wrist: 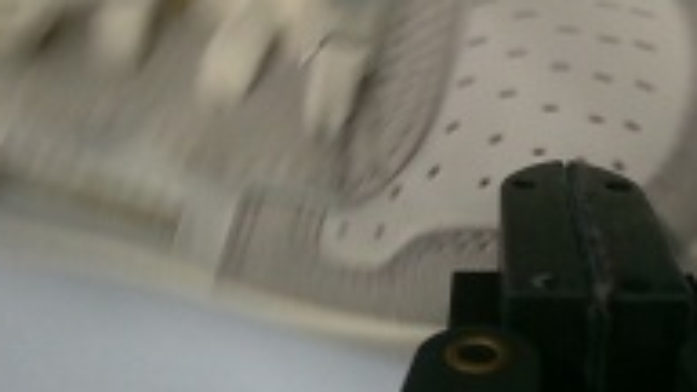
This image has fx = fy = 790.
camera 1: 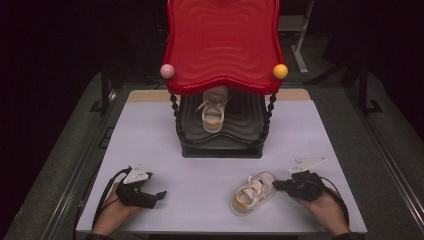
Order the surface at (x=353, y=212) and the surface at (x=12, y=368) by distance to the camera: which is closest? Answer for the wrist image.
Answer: Closer: the surface at (x=353, y=212)
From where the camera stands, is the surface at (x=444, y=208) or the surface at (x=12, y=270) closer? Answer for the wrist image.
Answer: The surface at (x=444, y=208) sits closer.
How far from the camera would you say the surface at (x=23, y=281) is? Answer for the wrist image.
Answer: The surface at (x=23, y=281) sits about 16.5 cm away.
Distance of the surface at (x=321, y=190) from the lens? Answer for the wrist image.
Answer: Around 13.4 cm.
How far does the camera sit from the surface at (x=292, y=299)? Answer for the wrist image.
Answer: Estimated at 13.7 cm.
